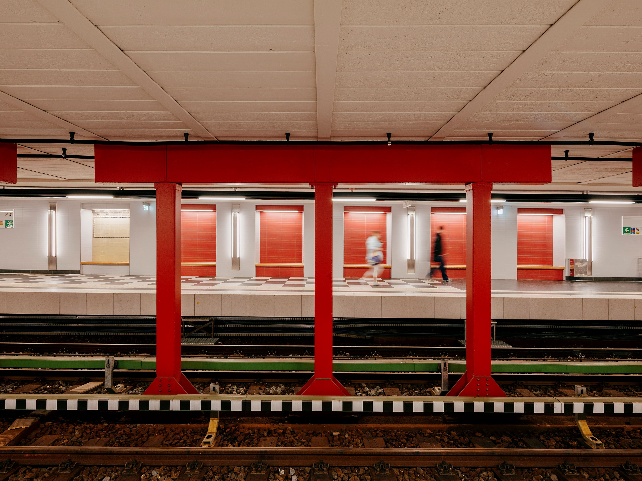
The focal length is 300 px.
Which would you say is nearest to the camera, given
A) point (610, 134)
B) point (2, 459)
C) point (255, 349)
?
point (2, 459)

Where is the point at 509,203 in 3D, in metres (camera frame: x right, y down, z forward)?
(7.87, -1.53, 12.59)

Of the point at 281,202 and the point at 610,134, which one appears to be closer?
the point at 610,134

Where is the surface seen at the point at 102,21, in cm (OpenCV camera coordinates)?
(-138, -139, 191)

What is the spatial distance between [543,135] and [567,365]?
3432 mm

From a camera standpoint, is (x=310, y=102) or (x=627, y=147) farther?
(x=627, y=147)

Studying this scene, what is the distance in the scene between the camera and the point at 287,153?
416cm

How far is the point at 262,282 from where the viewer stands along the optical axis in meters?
10.9

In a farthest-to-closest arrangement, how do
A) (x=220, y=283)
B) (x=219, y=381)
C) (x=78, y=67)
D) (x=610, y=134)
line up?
(x=220, y=283) > (x=219, y=381) > (x=610, y=134) > (x=78, y=67)

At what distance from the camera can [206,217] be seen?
12.8 meters

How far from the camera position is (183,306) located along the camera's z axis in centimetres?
792

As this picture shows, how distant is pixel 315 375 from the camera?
13.6 ft

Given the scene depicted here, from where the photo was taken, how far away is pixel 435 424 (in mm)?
4020

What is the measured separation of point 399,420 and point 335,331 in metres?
3.43

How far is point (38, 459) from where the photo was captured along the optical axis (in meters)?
3.35

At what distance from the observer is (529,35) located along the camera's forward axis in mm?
2020

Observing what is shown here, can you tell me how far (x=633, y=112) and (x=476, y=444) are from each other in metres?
4.11

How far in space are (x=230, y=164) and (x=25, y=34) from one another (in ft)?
7.60

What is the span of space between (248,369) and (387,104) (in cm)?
423

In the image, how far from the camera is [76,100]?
9.98 ft

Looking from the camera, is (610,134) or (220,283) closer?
(610,134)

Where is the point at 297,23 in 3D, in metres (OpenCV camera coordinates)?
(-0.15, -1.39, 1.93)

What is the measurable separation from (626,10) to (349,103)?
77.8 inches
